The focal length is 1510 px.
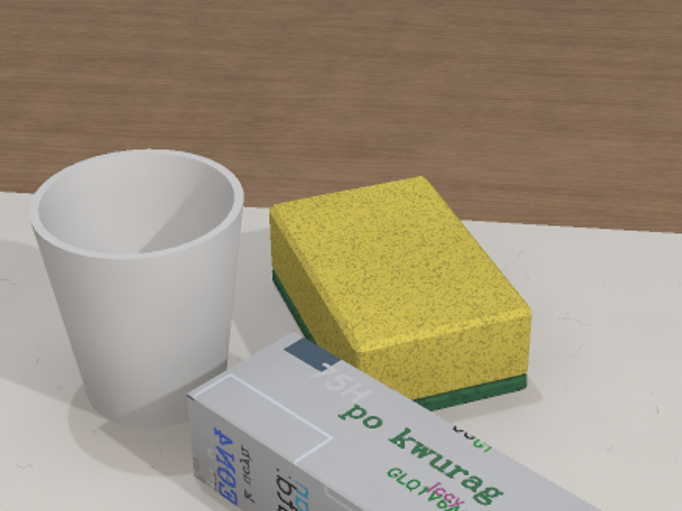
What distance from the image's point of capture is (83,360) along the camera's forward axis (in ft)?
1.655

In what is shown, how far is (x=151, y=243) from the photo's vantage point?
1.750ft

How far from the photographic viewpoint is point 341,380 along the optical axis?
1.559 ft

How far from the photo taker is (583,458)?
1.629 ft

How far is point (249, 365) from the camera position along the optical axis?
0.483 metres

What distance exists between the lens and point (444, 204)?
56.7 cm

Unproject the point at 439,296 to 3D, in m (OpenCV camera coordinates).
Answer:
(0.034, 0.014, 0.516)

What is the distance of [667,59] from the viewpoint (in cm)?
271.9

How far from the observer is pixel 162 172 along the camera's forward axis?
1.712ft

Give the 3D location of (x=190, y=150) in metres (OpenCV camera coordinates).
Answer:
(-0.245, -0.171, 2.467)

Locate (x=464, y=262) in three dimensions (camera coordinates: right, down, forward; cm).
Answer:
(4.4, 0.2, 53.4)

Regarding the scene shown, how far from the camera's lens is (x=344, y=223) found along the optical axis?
0.557 metres
